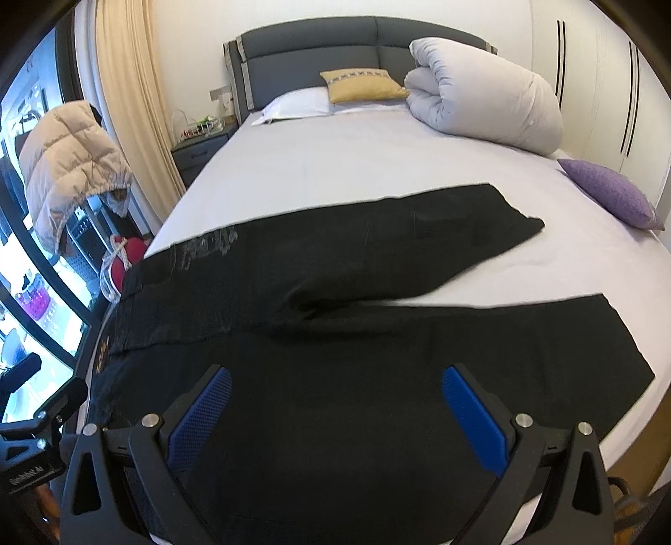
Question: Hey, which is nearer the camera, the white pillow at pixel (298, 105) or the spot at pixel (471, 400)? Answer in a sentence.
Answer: In the comparison between the white pillow at pixel (298, 105) and the spot at pixel (471, 400), the closer to the camera is the spot at pixel (471, 400).

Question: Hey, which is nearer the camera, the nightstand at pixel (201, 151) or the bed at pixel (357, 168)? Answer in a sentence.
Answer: In the comparison between the nightstand at pixel (201, 151) and the bed at pixel (357, 168), the closer to the camera is the bed.

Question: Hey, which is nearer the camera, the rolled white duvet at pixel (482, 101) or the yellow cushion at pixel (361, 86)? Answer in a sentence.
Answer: In the comparison between the rolled white duvet at pixel (482, 101) and the yellow cushion at pixel (361, 86), the closer to the camera is the rolled white duvet.

